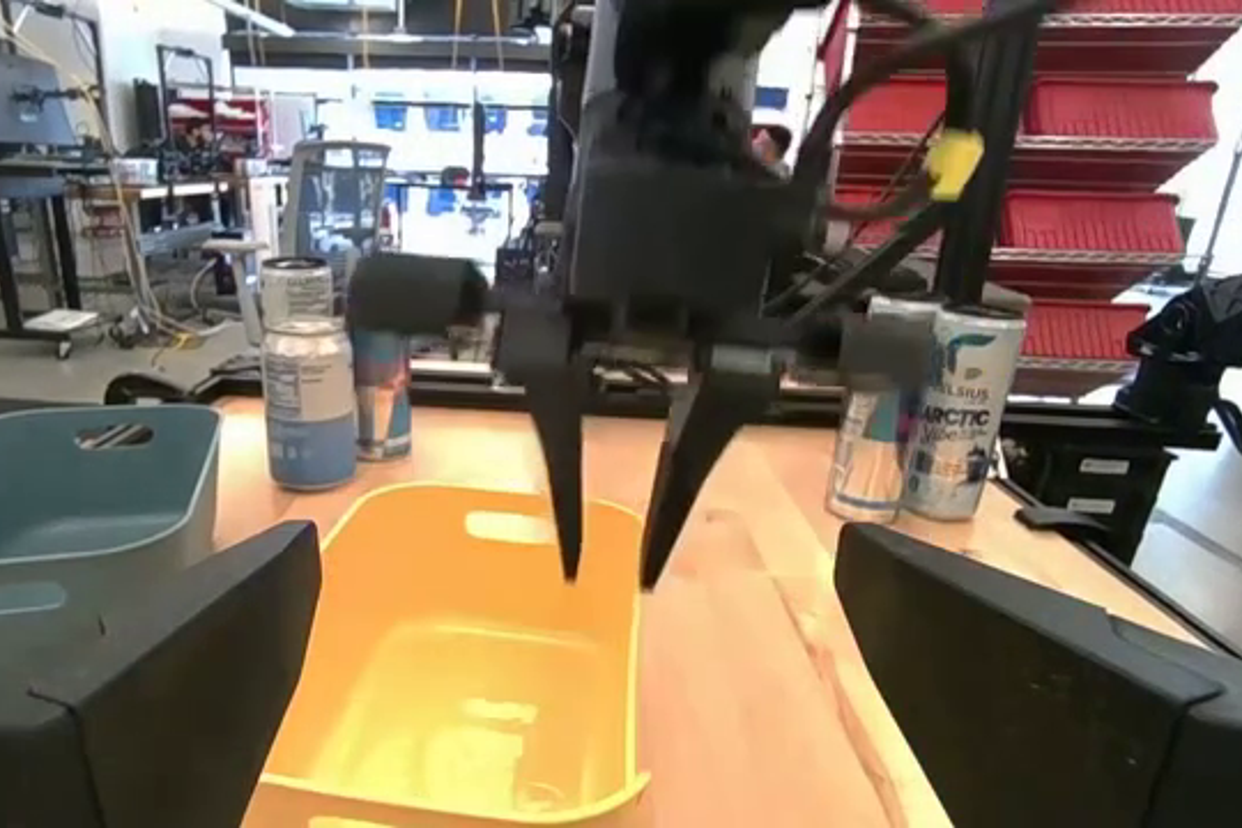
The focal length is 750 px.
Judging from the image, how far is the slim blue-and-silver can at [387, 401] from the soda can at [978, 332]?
45.2 cm.
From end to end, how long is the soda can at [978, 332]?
16.5 cm.
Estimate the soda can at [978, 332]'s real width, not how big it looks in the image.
5.8 cm.
